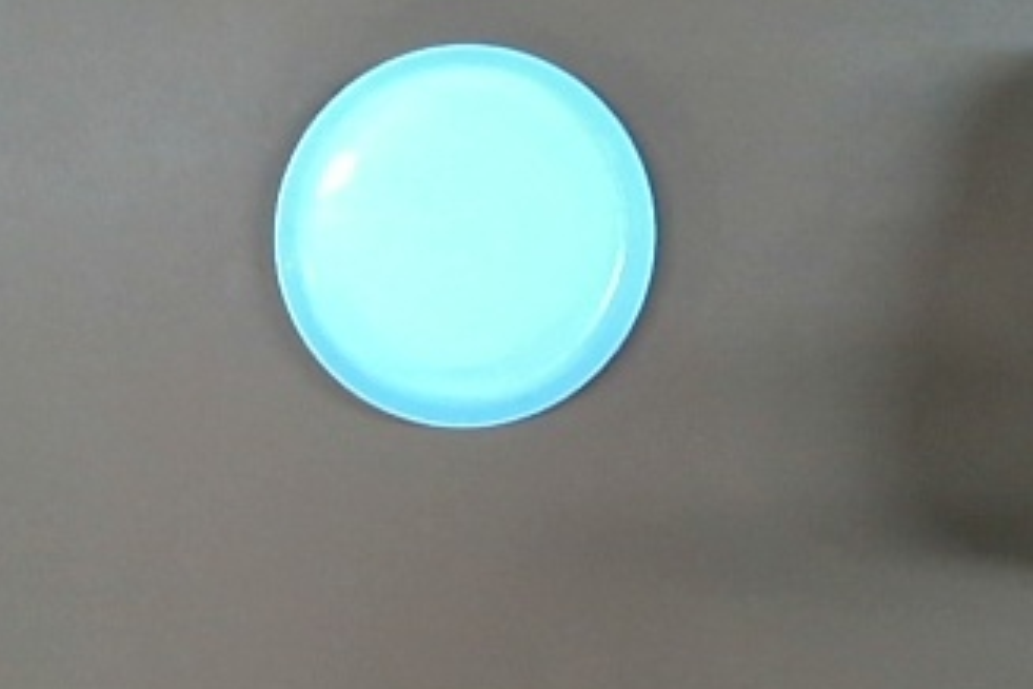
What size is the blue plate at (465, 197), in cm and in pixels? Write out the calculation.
Real size ~ 18.5 cm
Edge pixels: (465, 45), (465, 425)
Size in pixels = 425 - 45 = 380 px
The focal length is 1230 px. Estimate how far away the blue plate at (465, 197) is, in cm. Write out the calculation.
Distance from the camera = focal length * real size / size in pixels = 1230 * 18.5 / 380 = 59.9 cm
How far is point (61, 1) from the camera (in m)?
0.609
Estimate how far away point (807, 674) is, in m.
0.644
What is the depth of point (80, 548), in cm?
65.2
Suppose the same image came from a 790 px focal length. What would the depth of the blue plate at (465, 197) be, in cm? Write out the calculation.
Distance from the camera = focal length * real size / size in pixels = 790 * 18.5 / 380 = 38.5 cm
